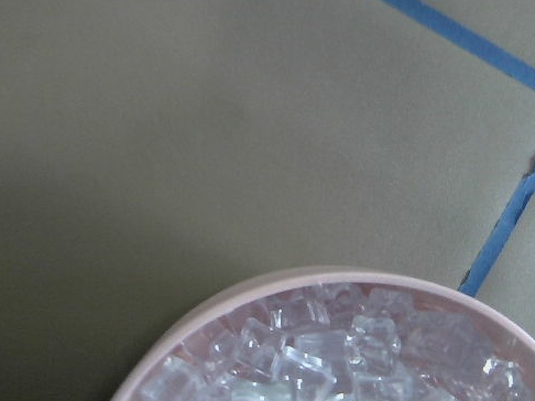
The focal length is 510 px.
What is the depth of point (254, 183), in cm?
27.5
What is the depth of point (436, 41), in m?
0.272
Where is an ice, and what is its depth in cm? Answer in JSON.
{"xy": [304, 358], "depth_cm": 21.4}
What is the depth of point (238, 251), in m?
0.277
